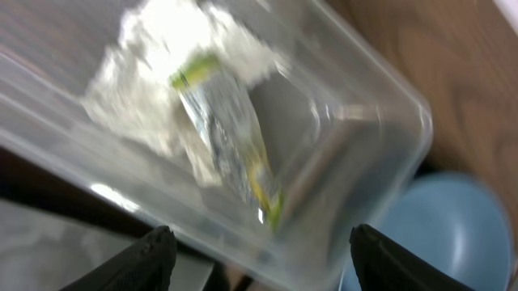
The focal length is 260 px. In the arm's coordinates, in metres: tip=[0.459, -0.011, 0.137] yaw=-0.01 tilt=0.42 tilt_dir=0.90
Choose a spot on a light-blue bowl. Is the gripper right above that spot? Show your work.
Light-blue bowl: at (447, 221)
Going straight down, the gripper lands at: (217, 164)
Offset right in the image ≈ 0.248 m
Offset up in the image ≈ -0.073 m
Image right, in the arm's axes = (cos(yaw), sin(yaw)) = (cos(-0.01), sin(-0.01)) = (1.000, -0.010)
Image up, in the arm's axes = (-sin(yaw), cos(yaw)) = (0.010, 1.000)
Move = offset right · image right + offset up · image up = 0.248 · (1.000, -0.010) + (-0.073) · (0.010, 1.000) = (0.247, -0.075) m
Goal = tip + move = (0.459, -0.011) + (0.247, -0.075) = (0.706, -0.086) m
Length of the move = √(0.247² + (-0.075)²) = 0.258 m
Lined up (within 0.02 m)? 0.258 ≥ 0.02, so no
